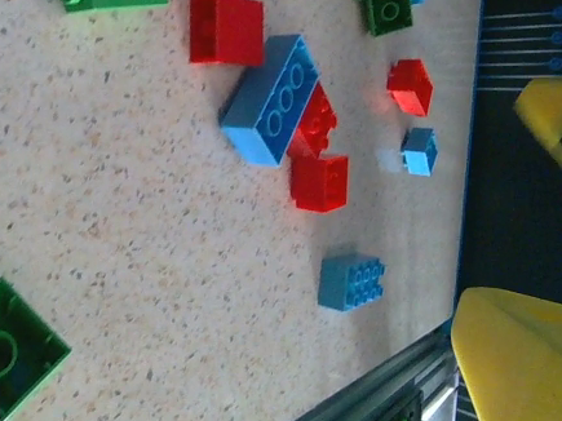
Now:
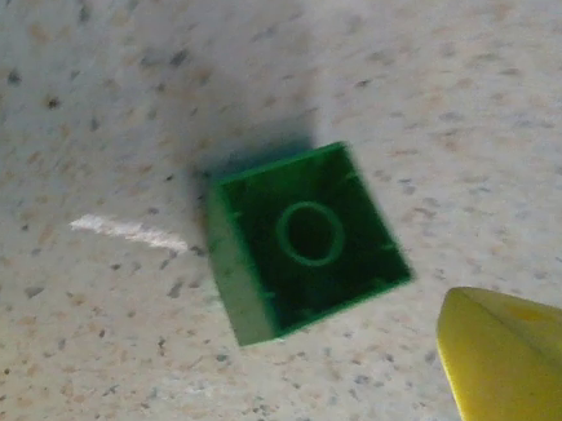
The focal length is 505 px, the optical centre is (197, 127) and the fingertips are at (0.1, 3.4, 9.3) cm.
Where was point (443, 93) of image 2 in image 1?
[76, 204]
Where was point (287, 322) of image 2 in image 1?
out of view
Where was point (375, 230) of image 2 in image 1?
[39, 330]
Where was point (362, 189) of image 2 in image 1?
[25, 304]
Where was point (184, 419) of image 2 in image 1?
out of view
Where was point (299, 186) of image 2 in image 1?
out of view
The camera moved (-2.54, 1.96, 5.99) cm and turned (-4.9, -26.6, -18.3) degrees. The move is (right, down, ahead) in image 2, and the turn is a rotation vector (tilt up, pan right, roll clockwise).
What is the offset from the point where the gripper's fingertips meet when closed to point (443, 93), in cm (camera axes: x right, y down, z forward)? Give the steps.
Same point in image 1: (76, 204)
Lens distortion: small
Corrected for the turn = (76, 204) rotated by (4.9, 26.6, 18.3) degrees = (300, 156)
Disparity in x = 300 - 443 = -143 px
Pixels from centre = 300 - 197 = 103 px
Depth = (focal length × move right - pixels from centre × move ahead) / disparity = (505 × (-2.54) - 103 × 5.99) / (-143) = (-1282.7 - 616.97) / (-143) = -1899.67 / (-143) = 13.3 cm
Right of the camera = (x - centre x) × depth / focal length = (443 - 197) × 13.3 / 505 = 6.5 cm
Down from the camera = (y - centre y) × depth / focal length = (93 - 127) × 13.3 / 505 = -0.9 cm
From the fingertips = (right, down, depth) - fingertips = (6.5, -0.9, 13.3) - (0.1, 3.4, 9.3) = (6.4, -4.3, 4.0) cm
Between the fingers? no
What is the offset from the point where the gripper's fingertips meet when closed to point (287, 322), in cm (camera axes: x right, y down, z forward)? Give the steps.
Same point in image 1: out of view, so can't triangulate
Depth by eye ≈ 9.4 cm
Right of the camera = (x - centre x) × depth / focal length = (287 - 197) × 9.4 / 505 = 1.7 cm
Down from the camera = (y - centre y) × depth / focal length = (322 - 127) × 9.4 / 505 = 3.6 cm
From the fingertips = (right, down, depth) - fingertips = (1.7, 3.6, 9.4) - (0.1, 3.4, 9.3) = (1.6, 0.2, 0.1) cm
Between the fingers? yes
